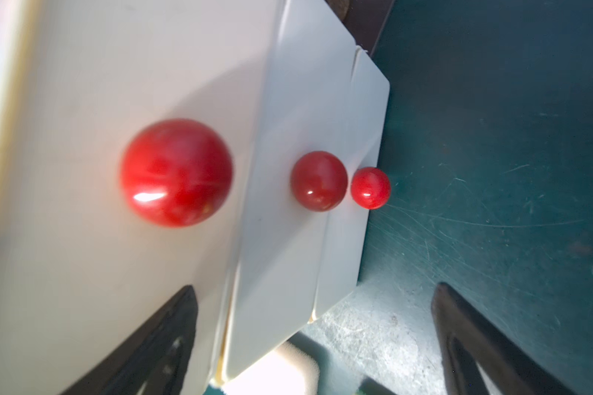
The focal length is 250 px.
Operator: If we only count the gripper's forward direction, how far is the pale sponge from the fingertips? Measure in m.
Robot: 0.065 metres or so.
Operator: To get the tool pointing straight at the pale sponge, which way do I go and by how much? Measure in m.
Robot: I'd say 0.024 metres left and 0.184 metres down.
